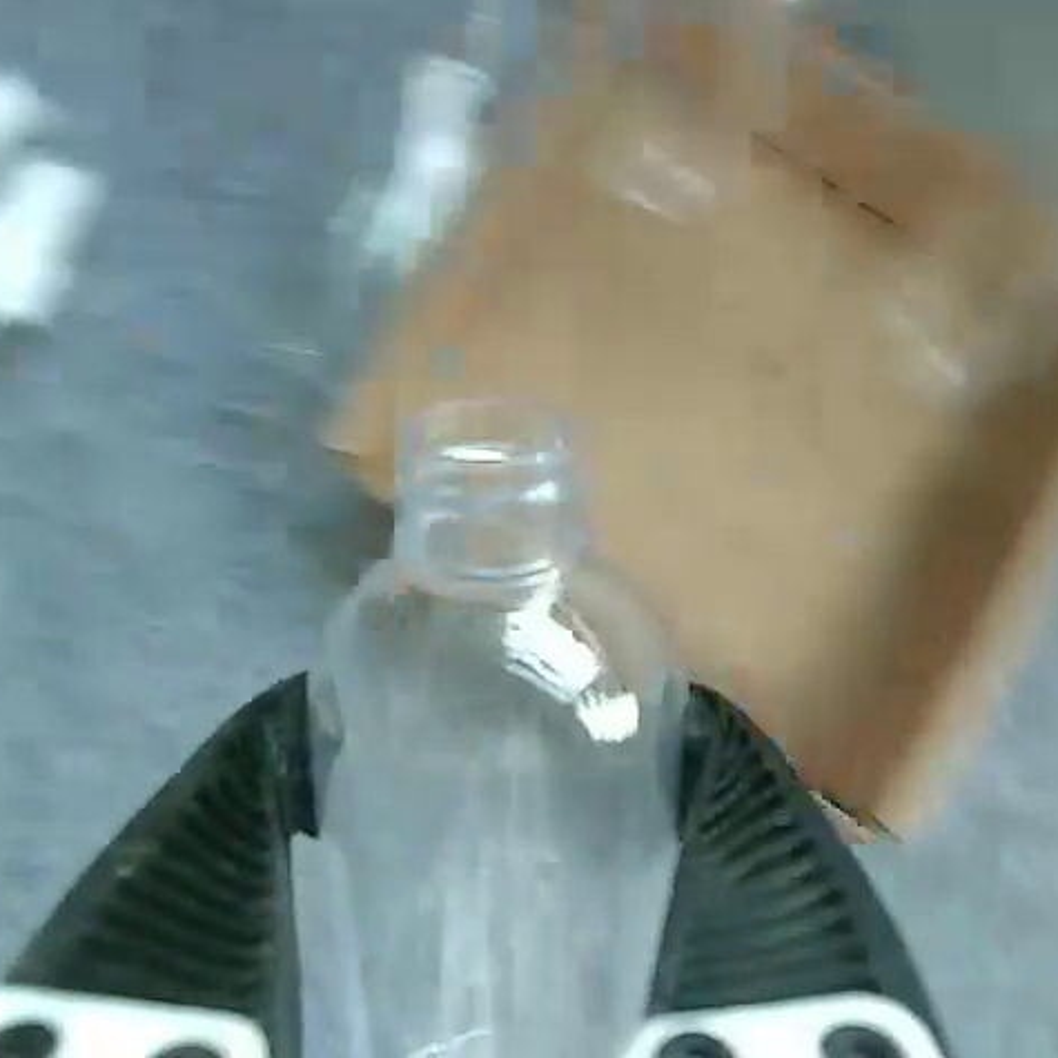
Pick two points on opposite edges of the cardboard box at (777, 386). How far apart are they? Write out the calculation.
Real size ≈ 16.1 cm
Endpoints: (483, 185), (1050, 573)
Size in the image = √((1050 − 483)² + (573 − 185)²) = 687 px
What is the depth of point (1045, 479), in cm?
25.1
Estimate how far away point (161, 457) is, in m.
0.255
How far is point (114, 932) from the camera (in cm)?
8.3
